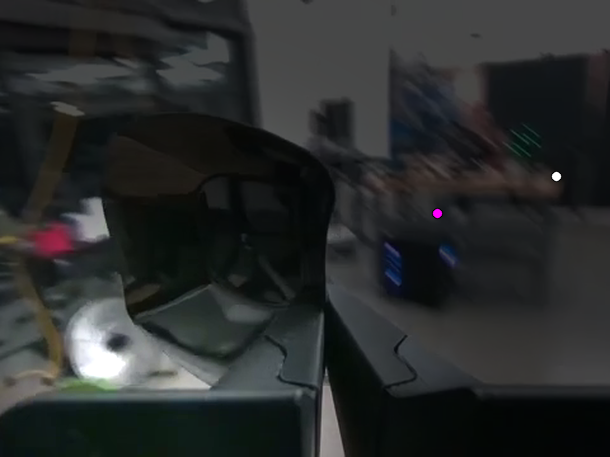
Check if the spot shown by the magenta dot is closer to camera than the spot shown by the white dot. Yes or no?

no

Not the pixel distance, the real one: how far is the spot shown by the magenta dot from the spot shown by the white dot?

0.85 m

